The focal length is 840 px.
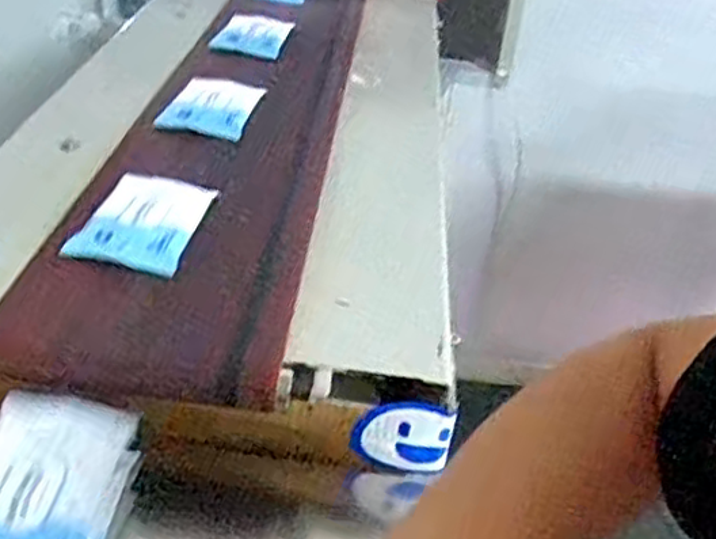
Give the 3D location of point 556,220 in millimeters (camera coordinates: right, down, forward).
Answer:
(446, -110, 1883)

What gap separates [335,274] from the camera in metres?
0.67

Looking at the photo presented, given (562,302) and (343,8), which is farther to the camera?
(562,302)

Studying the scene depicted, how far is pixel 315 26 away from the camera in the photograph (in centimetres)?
146.5

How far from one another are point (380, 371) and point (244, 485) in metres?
0.15

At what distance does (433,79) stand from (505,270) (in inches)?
19.50

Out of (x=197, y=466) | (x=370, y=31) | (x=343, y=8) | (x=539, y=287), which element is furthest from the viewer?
(x=539, y=287)

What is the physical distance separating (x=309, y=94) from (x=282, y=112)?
0.04 metres

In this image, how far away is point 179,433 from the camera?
2.021ft

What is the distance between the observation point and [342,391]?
588mm

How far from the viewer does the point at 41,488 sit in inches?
20.04

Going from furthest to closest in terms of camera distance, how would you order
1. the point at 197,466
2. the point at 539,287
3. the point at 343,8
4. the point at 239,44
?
the point at 539,287 → the point at 343,8 → the point at 239,44 → the point at 197,466

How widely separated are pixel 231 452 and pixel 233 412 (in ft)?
0.12

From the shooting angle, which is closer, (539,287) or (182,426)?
(182,426)

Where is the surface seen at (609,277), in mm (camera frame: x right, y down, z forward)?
(591, 19, 1970)

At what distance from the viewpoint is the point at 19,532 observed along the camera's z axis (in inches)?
19.05

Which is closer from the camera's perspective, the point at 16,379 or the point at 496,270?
the point at 16,379

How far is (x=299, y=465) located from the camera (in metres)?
0.62

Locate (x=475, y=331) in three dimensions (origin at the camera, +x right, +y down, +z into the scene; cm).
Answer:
(28.8, 15.3, 206.3)

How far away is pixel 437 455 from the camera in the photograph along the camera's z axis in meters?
0.60

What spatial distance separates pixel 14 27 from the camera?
192.6 centimetres

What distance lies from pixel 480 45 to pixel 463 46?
6.8cm

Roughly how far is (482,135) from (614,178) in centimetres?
33.2
